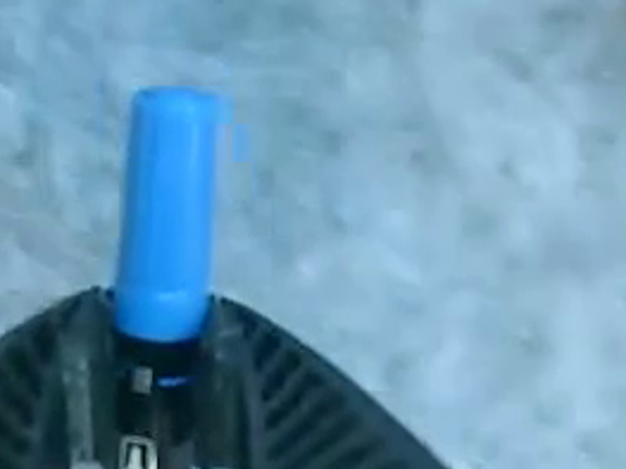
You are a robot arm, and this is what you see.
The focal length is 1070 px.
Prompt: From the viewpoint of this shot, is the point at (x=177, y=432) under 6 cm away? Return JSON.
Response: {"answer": false}

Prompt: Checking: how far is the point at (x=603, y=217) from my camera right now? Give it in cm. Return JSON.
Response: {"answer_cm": 14.8}

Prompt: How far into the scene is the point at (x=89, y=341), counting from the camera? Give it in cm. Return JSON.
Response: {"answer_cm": 11.7}

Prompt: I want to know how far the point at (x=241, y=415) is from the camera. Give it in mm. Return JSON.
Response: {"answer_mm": 112}

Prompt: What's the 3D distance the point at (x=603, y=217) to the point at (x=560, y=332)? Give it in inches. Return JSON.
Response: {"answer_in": 0.7}

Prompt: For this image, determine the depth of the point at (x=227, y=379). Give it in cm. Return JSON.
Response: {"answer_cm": 11.4}

